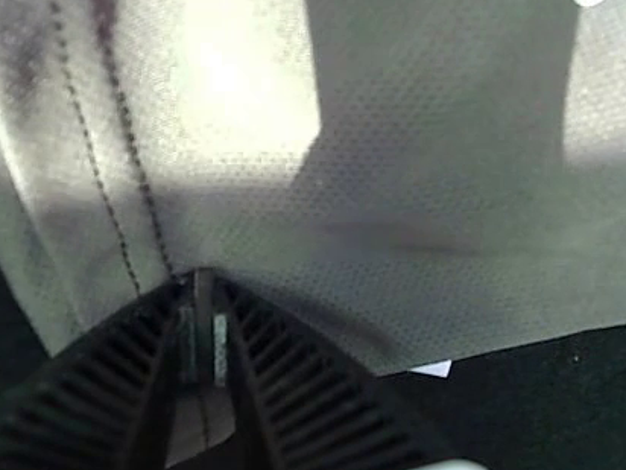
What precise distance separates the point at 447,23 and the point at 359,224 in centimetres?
3.8

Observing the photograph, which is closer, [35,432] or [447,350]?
[35,432]

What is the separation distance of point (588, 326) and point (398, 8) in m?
0.089

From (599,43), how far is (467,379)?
8.6 cm

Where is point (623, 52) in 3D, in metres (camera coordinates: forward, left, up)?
(0.120, -0.053, 0.031)

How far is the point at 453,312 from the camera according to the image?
0.145 m

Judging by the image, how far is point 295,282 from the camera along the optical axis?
0.130 m

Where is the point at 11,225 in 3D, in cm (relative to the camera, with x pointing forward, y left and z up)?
(11.0, 4.9, 0.1)

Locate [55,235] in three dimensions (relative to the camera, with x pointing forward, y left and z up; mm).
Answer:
(111, 42, 0)

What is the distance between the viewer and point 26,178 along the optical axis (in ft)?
0.340

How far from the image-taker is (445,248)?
13.6cm

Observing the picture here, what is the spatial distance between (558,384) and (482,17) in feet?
0.346

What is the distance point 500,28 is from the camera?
111mm

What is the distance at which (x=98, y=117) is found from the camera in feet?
0.339

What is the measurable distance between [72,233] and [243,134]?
3.2 centimetres

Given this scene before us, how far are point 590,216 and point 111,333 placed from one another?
92 millimetres

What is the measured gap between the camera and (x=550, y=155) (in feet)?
0.413

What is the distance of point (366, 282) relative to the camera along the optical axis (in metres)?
0.134

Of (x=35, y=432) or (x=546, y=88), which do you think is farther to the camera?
(x=546, y=88)

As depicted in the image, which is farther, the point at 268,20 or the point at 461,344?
the point at 461,344

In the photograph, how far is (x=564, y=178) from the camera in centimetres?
12.9
